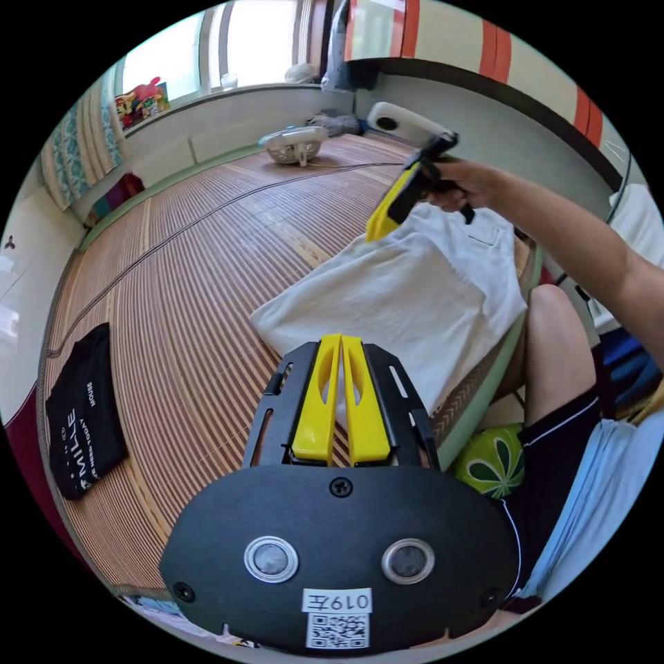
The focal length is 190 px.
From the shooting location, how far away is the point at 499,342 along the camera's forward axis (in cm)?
37.2

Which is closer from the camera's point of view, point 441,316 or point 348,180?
point 441,316

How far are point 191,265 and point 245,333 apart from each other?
11.26 inches

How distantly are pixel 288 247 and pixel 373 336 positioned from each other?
303 mm

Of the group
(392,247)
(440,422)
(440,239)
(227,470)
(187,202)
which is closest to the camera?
(227,470)

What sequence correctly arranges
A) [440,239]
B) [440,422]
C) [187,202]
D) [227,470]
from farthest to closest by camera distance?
[187,202], [440,239], [440,422], [227,470]

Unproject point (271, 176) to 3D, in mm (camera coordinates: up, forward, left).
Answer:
(726, 677, 293)

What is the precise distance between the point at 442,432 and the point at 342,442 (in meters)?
0.183

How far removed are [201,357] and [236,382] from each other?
0.090 meters

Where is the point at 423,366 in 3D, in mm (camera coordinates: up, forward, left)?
(-48, 298, -144)

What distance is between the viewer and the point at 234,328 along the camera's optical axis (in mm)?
330

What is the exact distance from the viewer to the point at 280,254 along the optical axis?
41.5 centimetres

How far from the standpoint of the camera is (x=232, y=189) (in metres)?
0.623

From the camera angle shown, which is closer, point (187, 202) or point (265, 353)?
point (265, 353)

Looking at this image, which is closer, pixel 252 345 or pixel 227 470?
pixel 227 470

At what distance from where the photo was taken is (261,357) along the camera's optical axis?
0.309 m

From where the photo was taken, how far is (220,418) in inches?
10.28

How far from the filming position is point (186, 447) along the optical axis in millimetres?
231

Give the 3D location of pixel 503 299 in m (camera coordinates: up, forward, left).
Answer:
(0.098, 0.395, -0.444)

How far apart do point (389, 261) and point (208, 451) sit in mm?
455

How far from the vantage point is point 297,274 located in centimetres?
38.8

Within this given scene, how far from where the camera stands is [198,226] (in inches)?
19.36

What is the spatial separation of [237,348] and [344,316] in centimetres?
19.3
